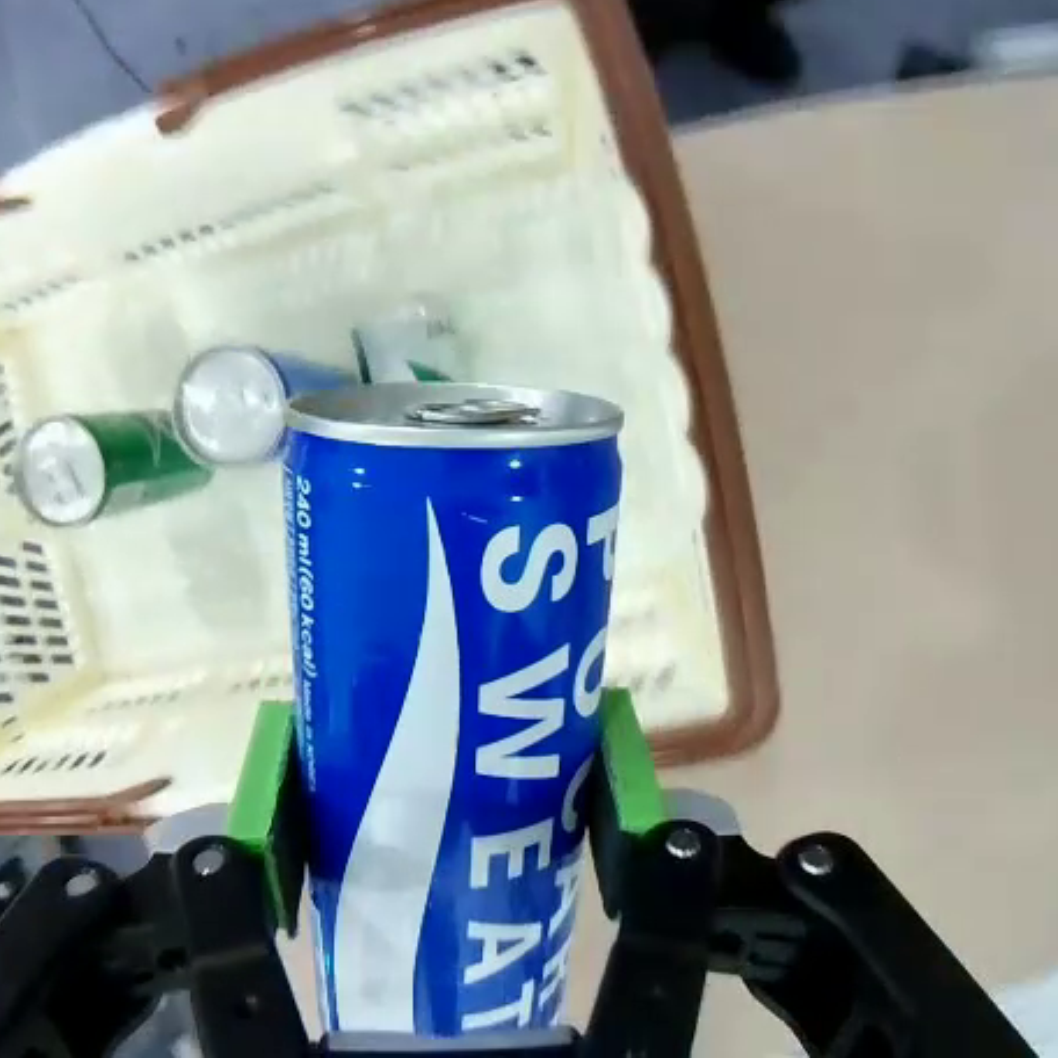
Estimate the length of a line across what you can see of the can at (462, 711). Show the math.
Actual span ≈ 4.5 cm
Opposite edges: (295, 711), (599, 711)
Span in the image = 599 - 295 = 304 px
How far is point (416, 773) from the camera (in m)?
0.113
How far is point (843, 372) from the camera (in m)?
0.414
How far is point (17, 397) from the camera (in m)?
0.475
